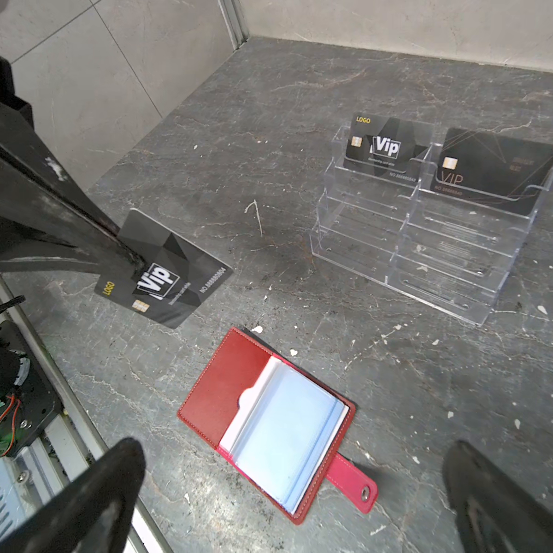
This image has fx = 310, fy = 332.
the held card located at <178, 282> from fingertips, gripper axes: left 2 inches; up 0 inches; forward 4 inches
